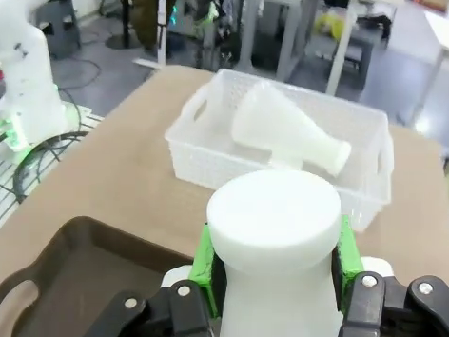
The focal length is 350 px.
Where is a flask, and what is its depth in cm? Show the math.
Location: (286, 138)
Endpoints: (238, 102), (338, 173)
Apparent size = sqrt((338 - 238)**2 + (173 - 102)**2) = 123 px
Physical size ~ 17.2 cm
Depth = focal length * physical size / apparent size = 350 * 17.2 / 123 = 48.9 cm
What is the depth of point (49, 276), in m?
0.308
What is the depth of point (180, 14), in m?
2.756
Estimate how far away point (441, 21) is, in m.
1.668
